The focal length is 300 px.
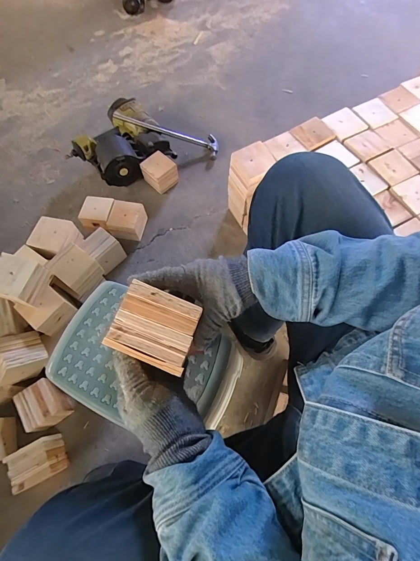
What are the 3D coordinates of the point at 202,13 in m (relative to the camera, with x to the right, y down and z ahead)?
(-0.037, -1.261, 1.431)

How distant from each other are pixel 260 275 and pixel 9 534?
0.874m

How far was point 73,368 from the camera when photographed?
53.9 cm

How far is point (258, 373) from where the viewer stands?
812 millimetres

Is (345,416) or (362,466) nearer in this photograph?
(362,466)

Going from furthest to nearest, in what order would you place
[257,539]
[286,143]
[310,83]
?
[310,83], [286,143], [257,539]

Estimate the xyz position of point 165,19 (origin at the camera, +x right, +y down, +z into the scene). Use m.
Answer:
(-0.207, -1.224, 1.420)

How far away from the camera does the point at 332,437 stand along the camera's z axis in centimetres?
22.1

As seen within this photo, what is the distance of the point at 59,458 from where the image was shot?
28.78 inches

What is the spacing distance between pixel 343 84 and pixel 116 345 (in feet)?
4.555

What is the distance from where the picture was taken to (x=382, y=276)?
0.333 metres

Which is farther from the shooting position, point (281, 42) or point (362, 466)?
point (281, 42)

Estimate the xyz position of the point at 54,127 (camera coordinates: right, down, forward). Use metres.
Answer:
(-0.614, -0.605, 1.196)

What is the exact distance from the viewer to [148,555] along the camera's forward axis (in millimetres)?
289

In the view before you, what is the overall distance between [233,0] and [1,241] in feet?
4.981

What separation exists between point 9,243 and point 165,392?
0.923 m

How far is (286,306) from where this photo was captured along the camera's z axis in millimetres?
378

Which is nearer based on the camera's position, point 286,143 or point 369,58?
point 286,143

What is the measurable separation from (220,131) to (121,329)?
1.031 meters

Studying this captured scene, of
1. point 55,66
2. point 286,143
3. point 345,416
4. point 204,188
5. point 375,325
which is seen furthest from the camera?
point 55,66

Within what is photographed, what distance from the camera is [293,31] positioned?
52.70 inches

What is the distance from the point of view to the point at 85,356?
1.795 ft

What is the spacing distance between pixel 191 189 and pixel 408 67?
44.28 inches
